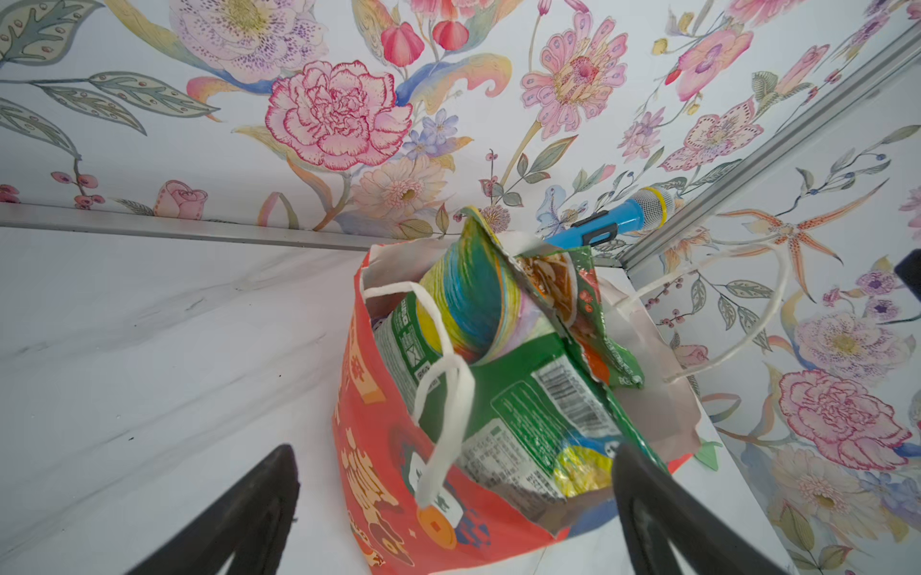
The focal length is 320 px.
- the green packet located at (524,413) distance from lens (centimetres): 14.2
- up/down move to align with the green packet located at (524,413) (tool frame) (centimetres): 2.5 down
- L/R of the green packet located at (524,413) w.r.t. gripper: right
